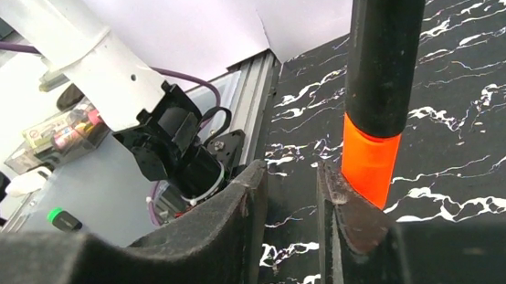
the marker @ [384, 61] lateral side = right
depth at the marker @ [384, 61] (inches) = 4
